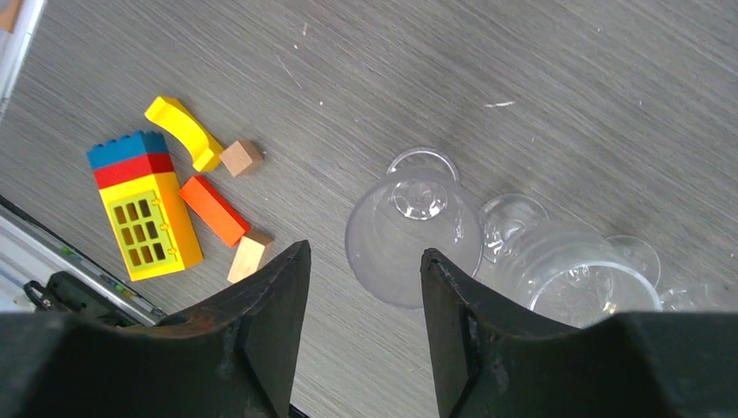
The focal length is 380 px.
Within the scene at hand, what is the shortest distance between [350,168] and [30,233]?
38.1 centimetres

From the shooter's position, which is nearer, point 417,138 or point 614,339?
point 614,339

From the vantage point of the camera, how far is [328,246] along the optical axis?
372mm

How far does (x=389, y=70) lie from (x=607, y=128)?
193 millimetres

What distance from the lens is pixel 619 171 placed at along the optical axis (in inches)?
12.61

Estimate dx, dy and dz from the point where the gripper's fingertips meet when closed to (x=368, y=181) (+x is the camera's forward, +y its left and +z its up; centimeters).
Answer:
(20.5, -0.1, 4.4)

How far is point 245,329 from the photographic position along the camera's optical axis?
75 mm

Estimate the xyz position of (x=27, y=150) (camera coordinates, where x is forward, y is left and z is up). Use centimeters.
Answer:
(40.5, 37.4, 6.5)

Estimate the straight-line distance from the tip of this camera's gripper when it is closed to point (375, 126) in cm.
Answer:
21.6

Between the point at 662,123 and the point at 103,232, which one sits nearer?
the point at 662,123

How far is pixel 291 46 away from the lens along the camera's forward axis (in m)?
0.344

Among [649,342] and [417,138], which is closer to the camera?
[649,342]

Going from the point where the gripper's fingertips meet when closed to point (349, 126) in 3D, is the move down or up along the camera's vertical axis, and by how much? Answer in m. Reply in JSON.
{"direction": "up", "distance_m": 0.094}

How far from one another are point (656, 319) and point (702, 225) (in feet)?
1.253

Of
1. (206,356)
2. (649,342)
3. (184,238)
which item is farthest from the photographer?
(184,238)

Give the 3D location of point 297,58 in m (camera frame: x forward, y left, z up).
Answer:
(0.345, 0.068, 0.139)

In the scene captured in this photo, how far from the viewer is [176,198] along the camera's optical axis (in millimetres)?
374

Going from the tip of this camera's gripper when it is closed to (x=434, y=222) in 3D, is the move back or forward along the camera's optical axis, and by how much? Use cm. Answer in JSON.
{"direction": "forward", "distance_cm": 20.3}

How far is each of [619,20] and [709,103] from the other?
0.099 m

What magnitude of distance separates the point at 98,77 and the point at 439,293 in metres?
0.429

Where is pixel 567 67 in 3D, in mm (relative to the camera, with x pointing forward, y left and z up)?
(312, -165, 119)

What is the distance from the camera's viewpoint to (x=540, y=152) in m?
0.327

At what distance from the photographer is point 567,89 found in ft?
1.034

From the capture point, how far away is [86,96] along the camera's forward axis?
0.383m

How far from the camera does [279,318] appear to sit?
102 mm

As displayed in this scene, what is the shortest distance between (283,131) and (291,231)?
0.097 metres

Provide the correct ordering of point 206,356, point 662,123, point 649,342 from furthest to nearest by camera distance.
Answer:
point 662,123
point 206,356
point 649,342
